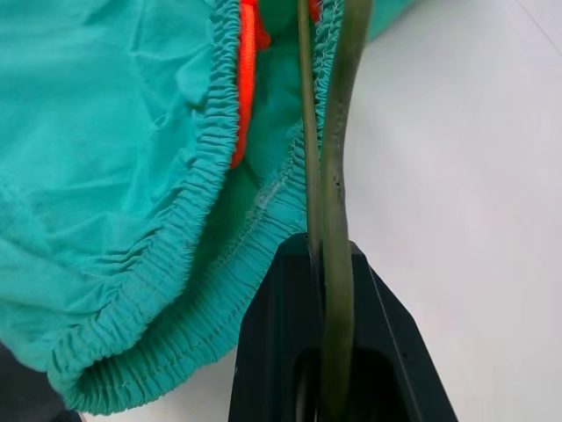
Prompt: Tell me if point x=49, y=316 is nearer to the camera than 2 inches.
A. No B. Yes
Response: A

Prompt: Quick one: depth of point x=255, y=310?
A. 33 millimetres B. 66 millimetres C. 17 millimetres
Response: B

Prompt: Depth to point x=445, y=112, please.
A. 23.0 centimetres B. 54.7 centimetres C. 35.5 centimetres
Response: A

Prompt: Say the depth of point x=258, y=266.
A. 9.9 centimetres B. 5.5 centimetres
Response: A

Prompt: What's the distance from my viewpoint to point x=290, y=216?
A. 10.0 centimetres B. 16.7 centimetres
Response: A

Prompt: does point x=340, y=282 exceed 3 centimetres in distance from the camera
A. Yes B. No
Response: A

